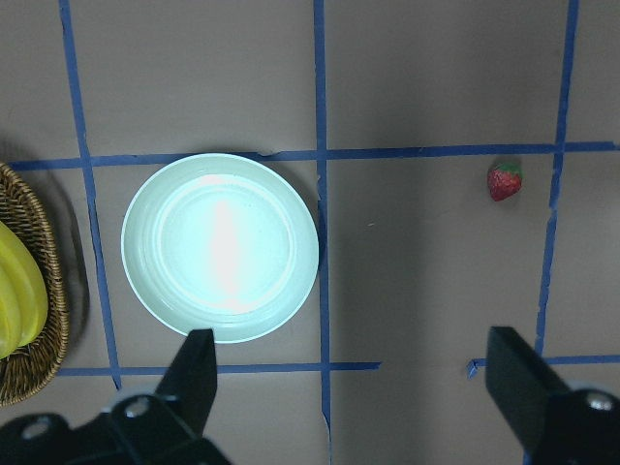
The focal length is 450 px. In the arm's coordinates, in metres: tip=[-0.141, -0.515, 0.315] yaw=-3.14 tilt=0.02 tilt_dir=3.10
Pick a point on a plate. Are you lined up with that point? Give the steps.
Plate: at (220, 242)
Spot straight below the gripper: (330, 206)
Offset right in the picture ~ -0.114 m
Offset up in the picture ~ -0.036 m
Picture right, in the arm's axes = (cos(yaw), sin(yaw)) = (cos(-3.14), sin(-3.14)) = (-1.000, -0.002)
Picture up, in the arm's axes = (-sin(yaw), cos(yaw)) = (0.002, -1.000)
Move = offset right * picture right + offset up * picture up = -0.114 * (-1.000, -0.002) + (-0.036) * (0.002, -1.000) = (0.114, 0.036) m
New position = tip + move = (-0.141, -0.515) + (0.114, 0.036) = (-0.027, -0.479) m
Distance to move = sqrt(0.114**2 + 0.036**2) = 0.120 m
Lined up (within 0.02 m)? 0.120 >= 0.02, so no
